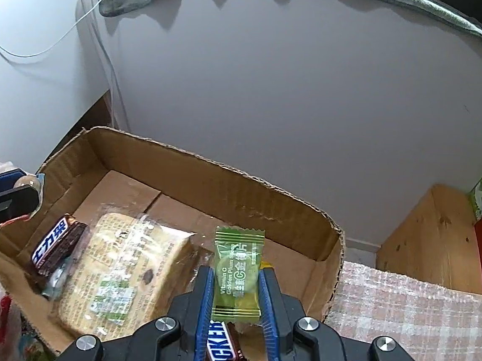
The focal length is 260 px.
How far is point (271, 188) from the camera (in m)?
0.177
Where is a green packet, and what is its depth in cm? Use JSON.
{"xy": [239, 247], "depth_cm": 12.7}
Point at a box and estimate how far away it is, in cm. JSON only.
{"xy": [190, 192], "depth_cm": 22.6}
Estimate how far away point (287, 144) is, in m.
0.642
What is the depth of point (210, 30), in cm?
44.3
